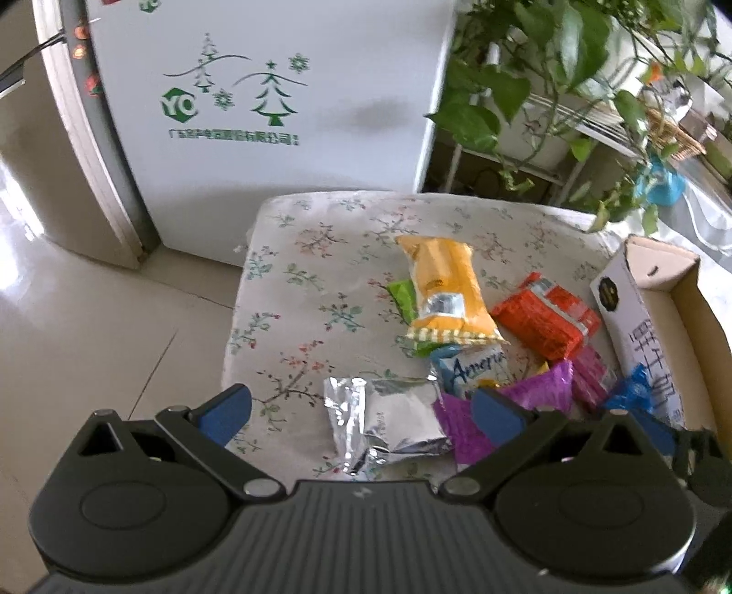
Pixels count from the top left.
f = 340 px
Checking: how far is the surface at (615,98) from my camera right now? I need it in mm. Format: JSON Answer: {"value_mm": 232}
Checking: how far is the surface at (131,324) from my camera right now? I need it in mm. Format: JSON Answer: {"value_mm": 582}
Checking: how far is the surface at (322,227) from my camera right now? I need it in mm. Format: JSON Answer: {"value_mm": 368}
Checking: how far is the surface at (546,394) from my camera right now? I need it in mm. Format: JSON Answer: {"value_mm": 202}
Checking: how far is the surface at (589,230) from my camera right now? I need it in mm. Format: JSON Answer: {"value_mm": 402}
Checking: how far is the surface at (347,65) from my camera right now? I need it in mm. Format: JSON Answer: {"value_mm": 286}
